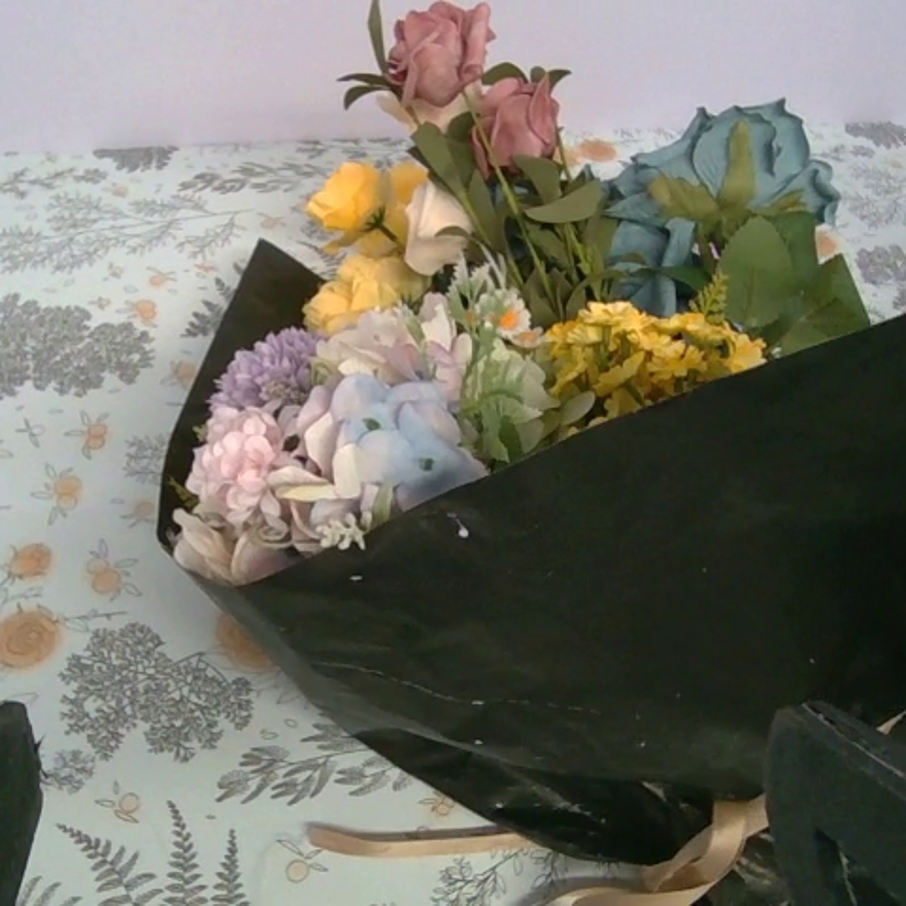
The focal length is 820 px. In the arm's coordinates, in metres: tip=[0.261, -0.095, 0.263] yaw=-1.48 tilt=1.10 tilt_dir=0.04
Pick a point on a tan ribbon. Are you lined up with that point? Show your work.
Tan ribbon: pixel (689, 863)
Going straight down, the gripper lands: below the picture
Error right in the picture ≈ 0.125 m
Error up in the picture ≈ 0.033 m
Picture right, in the arm's axes = (cos(yaw), sin(yaw)) = (cos(-1.48), sin(-1.48)) = (0.091, -0.996)
Picture up, in the arm's axes = (-sin(yaw), cos(yaw)) = (0.996, 0.091)
Move = error right × picture right + error up × picture up = 0.125 × (0.091, -0.996) + 0.033 × (0.996, 0.091) = (0.044, -0.121) m
Goal = tip + move = (0.261, -0.095) + (0.044, -0.121) = (0.305, -0.216) m
Length of the move = √(0.044² + (-0.121)²) = 0.129 m
Lined up (within 0.02 m)? 0.129 ≥ 0.02, so no
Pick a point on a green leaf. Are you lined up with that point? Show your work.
Green leaf: pixel (578, 206)
Going straight down, the gripper lands: below the picture
Error right in the picture ≈ 0.092 m
Error up in the picture ≈ 0.279 m
Picture right, in the arm's axes = (cos(yaw), sin(yaw)) = (cos(-1.48), sin(-1.48)) = (0.091, -0.996)
Picture up, in the arm's axes = (-sin(yaw), cos(yaw)) = (0.996, 0.091)
Move = error right × picture right + error up × picture up = 0.092 × (0.091, -0.996) + 0.279 × (0.996, 0.091) = (0.286, -0.066) m
Goal = tip + move = (0.261, -0.095) + (0.286, -0.066) = (0.547, -0.161) m
Length of the move = √(0.286² + (-0.066)²) = 0.294 m
Lined up (within 0.02 m)? 0.294 ≥ 0.02, so no
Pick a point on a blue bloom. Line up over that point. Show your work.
Blue bloom: pixel (395, 419)
Going straight down, the gripper lands: below the picture
Error right in the picture ≈ 0.006 m
Error up in the picture ≈ 0.126 m
Picture right, in the arm's axes = (cos(yaw), sin(yaw)) = (cos(-1.48), sin(-1.48)) = (0.091, -0.996)
Picture up, in the arm's axes = (-sin(yaw), cos(yaw)) = (0.996, 0.091)
Move = error right × picture right + error up × picture up = 0.006 × (0.091, -0.996) + 0.126 × (0.996, 0.091) = (0.126, 0.005) m
Goal = tip + move = (0.261, -0.095) + (0.126, 0.005) = (0.387, -0.090) m
Length of the move = √(0.126² + 0.005²) = 0.126 m
Lined up before moving (within 0.02 m)? 0.126 ≥ 0.02, so no
